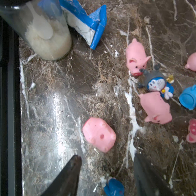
closer to TCP (the blue figurine located at (x=114, y=188)/the figurines located at (x=155, y=83)) ... The blue figurine.
